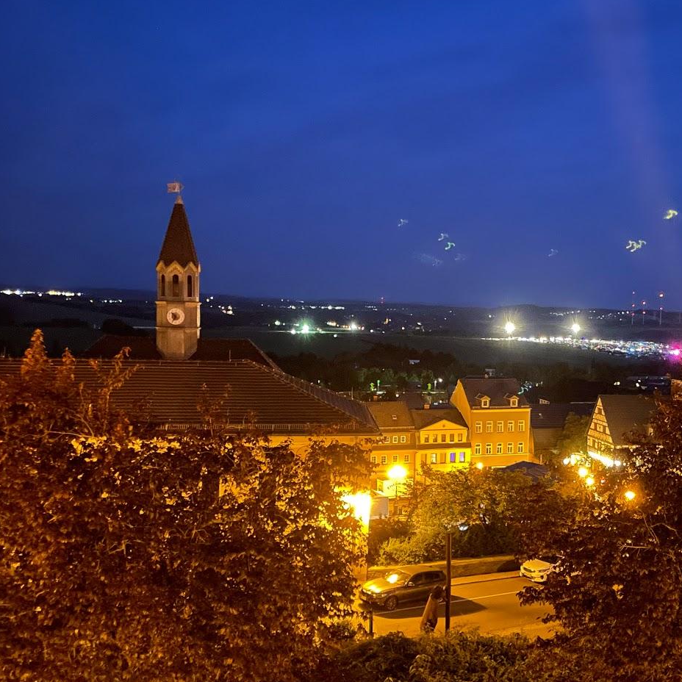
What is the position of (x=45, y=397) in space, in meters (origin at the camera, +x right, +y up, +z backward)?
(-3.19, -0.62, -8.10)

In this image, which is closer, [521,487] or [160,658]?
[160,658]

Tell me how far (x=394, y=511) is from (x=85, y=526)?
26.2 meters

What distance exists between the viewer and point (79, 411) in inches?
330

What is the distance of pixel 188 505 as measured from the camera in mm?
8563

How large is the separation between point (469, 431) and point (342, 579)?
172ft

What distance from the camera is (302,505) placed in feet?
29.8

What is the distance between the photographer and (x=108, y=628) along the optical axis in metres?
7.68

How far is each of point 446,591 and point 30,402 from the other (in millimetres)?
12844

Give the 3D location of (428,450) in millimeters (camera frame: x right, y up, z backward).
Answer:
(6933, -8634, -57774)

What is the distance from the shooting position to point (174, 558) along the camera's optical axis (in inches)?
321

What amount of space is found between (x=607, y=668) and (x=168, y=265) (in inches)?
1495

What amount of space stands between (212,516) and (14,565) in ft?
6.93

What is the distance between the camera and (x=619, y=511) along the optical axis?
9353 mm

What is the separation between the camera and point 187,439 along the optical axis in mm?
8935

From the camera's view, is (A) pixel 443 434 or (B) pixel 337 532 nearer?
(B) pixel 337 532

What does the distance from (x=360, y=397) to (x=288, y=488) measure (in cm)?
5677

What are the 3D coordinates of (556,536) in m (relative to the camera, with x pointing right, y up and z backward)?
(2.92, -2.65, -9.81)

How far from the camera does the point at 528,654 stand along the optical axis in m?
12.5

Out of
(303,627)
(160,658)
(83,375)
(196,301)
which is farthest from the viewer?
(196,301)

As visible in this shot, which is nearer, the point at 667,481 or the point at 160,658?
the point at 160,658

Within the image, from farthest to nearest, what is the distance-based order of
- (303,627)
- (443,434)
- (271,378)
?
1. (443,434)
2. (271,378)
3. (303,627)

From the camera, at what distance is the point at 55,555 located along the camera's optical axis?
761 cm
